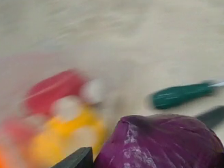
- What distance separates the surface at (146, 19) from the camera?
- Close to 18.5in.
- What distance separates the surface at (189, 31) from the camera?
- Close to 16.6in.
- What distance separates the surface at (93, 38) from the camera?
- Close to 20.0in.
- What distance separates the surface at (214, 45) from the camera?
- Close to 15.5in.
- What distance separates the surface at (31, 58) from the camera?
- Close to 22.2in.
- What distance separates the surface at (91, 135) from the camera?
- Close to 14.3in.
